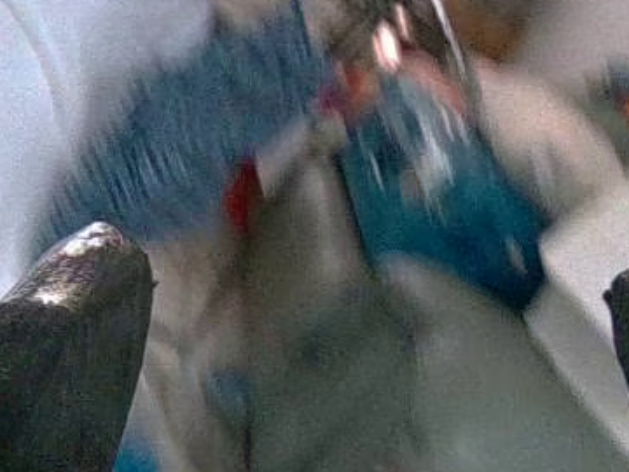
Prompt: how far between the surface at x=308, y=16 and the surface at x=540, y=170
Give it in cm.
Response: 53.1

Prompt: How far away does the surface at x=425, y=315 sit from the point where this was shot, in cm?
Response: 97.9

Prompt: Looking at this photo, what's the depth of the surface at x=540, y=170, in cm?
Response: 118.7

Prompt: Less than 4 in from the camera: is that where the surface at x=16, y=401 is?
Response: Yes

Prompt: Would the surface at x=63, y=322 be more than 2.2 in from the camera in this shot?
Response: Yes

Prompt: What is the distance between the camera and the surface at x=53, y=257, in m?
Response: 0.088

